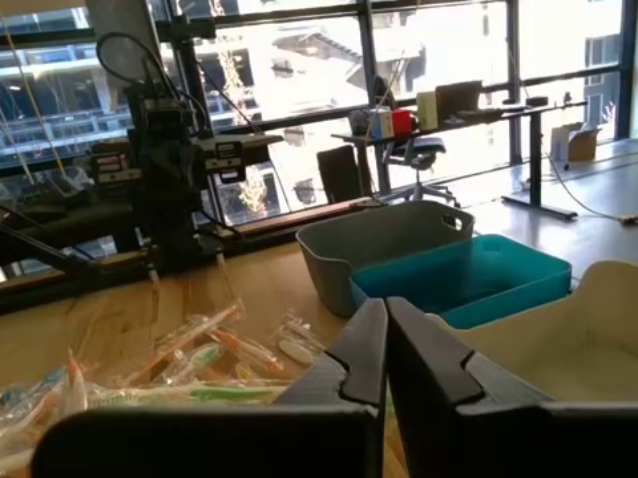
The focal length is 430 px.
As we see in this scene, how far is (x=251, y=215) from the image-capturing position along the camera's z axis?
12.202 ft

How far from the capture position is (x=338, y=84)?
11.787ft

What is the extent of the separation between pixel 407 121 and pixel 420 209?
190.1 cm

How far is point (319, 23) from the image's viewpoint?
3449 millimetres

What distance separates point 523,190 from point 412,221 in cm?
330.4

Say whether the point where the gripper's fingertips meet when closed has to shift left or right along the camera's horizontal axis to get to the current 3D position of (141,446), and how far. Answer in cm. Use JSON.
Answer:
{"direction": "left", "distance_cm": 3.3}

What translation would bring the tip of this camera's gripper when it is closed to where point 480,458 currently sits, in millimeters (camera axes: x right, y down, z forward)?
(0, 7, -59)

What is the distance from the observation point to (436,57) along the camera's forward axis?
3.68 meters

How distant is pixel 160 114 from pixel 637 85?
5.28 m

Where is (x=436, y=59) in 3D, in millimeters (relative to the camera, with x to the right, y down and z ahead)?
(1028, -1570, 3680)

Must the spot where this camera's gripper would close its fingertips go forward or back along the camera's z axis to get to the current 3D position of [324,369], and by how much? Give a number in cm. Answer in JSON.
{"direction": "back", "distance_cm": 4.0}

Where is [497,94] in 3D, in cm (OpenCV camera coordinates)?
(166.0, -133.8, 387.4)

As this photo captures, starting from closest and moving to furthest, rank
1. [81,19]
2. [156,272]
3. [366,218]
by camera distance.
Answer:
1. [366,218]
2. [156,272]
3. [81,19]

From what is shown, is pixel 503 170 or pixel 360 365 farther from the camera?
pixel 503 170

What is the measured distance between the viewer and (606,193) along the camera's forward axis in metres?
3.13

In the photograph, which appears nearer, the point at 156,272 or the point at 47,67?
the point at 156,272

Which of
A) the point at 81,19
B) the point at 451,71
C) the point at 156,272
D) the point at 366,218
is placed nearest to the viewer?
the point at 366,218

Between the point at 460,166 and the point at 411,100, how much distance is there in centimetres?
73.0

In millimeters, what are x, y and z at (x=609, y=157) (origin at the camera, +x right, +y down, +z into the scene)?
(2867, -809, 4029)

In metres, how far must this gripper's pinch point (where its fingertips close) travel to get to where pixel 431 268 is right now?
0.37

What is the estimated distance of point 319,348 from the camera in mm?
433

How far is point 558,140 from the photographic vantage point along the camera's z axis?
4.01 metres

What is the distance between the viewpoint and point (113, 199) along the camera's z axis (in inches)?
39.51

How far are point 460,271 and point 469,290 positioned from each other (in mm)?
26

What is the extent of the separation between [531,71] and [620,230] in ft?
7.15

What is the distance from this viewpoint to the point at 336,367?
68mm

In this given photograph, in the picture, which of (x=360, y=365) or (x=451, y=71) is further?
(x=451, y=71)
